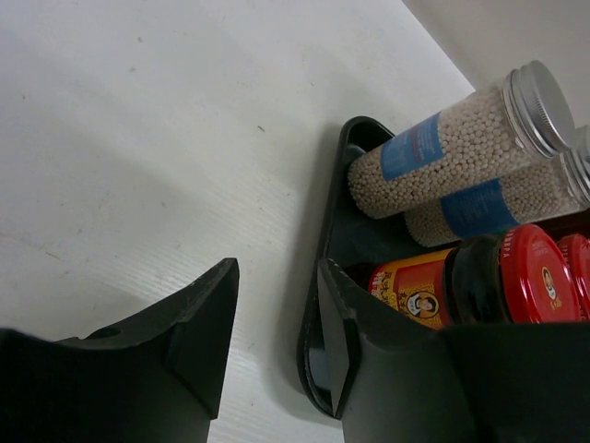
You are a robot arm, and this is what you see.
If you stretched a string from the surface at 210,181 straight to the surface at 419,61, how long would it be? (in inches) -> They're about 14.2 inches apart.
From the camera's viewpoint, is the surface at 558,222 closer in than the surface at 210,136? -> no
Does the surface at 34,207 lie farther from the camera than the surface at 419,61? -> no
Range to the surface at 543,138? (in inches) -> I'd say 7.9 inches.
